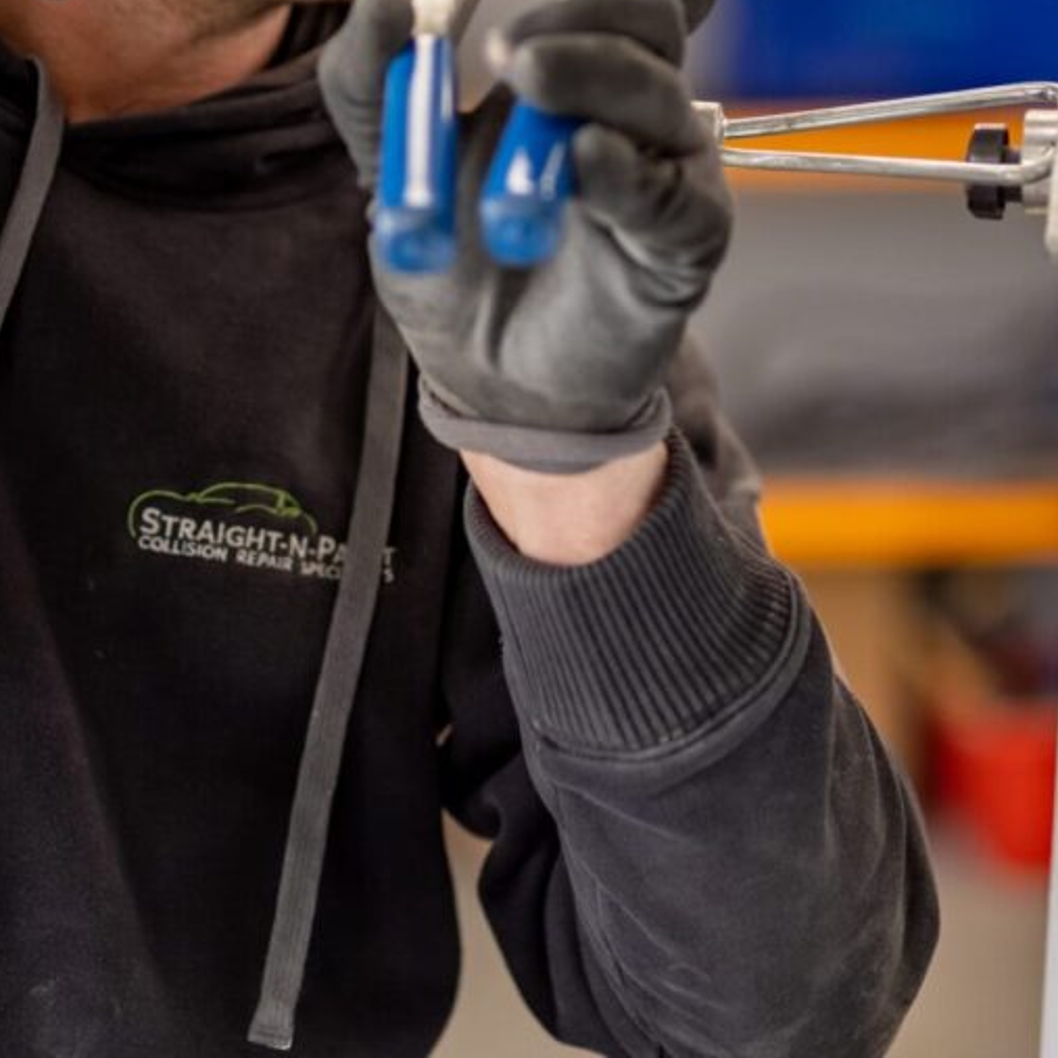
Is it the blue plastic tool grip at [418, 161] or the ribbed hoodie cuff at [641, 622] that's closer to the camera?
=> The blue plastic tool grip sits closer.
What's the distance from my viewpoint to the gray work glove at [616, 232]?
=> It's about 98.7 cm away.
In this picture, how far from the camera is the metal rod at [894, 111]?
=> Its depth is about 113.0 cm.
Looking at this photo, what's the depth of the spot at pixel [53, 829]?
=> Depth: 133.0 cm.
